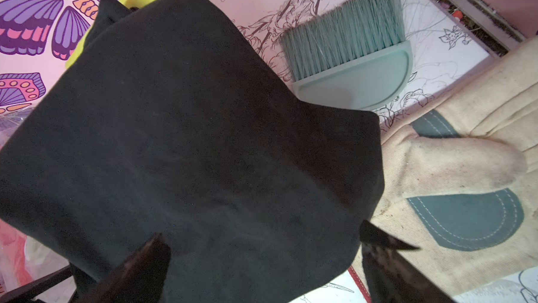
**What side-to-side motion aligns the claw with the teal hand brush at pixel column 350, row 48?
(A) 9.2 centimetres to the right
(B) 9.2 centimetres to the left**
(A) 9.2 centimetres to the right

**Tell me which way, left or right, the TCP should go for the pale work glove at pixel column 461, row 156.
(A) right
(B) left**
(A) right

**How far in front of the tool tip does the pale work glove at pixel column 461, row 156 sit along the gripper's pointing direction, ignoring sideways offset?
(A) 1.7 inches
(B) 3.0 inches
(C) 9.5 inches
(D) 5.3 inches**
(B) 3.0 inches

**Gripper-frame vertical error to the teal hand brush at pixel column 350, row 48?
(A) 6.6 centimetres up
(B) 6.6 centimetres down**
(A) 6.6 centimetres up

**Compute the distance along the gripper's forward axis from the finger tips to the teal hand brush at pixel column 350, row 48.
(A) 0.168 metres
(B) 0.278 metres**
(A) 0.168 metres

